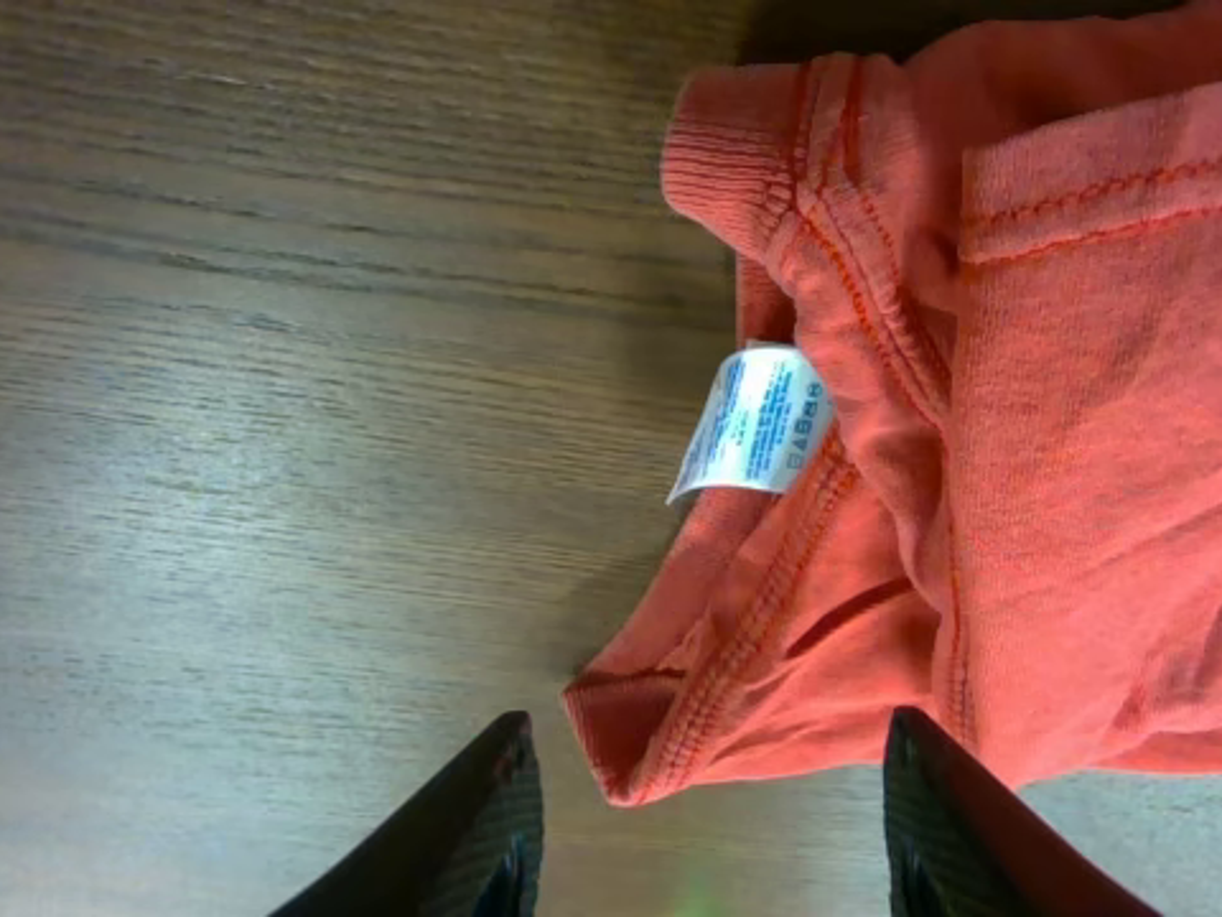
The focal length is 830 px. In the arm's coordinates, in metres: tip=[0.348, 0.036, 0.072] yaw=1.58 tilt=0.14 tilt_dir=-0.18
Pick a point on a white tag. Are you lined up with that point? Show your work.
White tag: pixel (770, 408)
Going straight down, the gripper lands at: (725, 422)
Gap right in the picture: about 0.009 m
Gap up in the picture: about 0.004 m
Picture right, in the arm's axes = (cos(yaw), sin(yaw)) = (cos(1.58), sin(1.58)) = (-0.009, 1.000)
Picture up, in the arm's axes = (-sin(yaw), cos(yaw)) = (-1.000, -0.009)
Move = gap right * picture right + gap up * picture up = 0.009 * (-0.009, 1.000) + 0.004 * (-1.000, -0.009) = (-0.004, 0.009) m
Goal = tip + move = (0.348, 0.036) + (-0.004, 0.009) = (0.344, 0.045) m
Distance to move = sqrt((-0.004)^2 + 0.009^2) = 0.010 m
Lined up (within 0.02 m)? 0.010 < 0.02, so yes
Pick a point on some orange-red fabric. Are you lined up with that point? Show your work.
Orange-red fabric: pixel (1131, 243)
Going straight down, the gripper lands at: (725, 422)
Gap right in the picture: about 0.052 m
Gap up in the picture: about 0.047 m
Picture right, in the arm's axes = (cos(yaw), sin(yaw)) = (cos(1.58), sin(1.58)) = (-0.009, 1.000)
Picture up, in the arm's axes = (-sin(yaw), cos(yaw)) = (-1.000, -0.009)
Move = gap right * picture right + gap up * picture up = 0.052 * (-0.009, 1.000) + 0.047 * (-1.000, -0.009) = (-0.047, 0.052) m
Goal = tip + move = (0.348, 0.036) + (-0.047, 0.052) = (0.301, 0.088) m
Distance to move = sqrt((-0.047)^2 + 0.052^2) = 0.070 m
Lined up (within 0.02 m)? 0.070 >= 0.02, so no
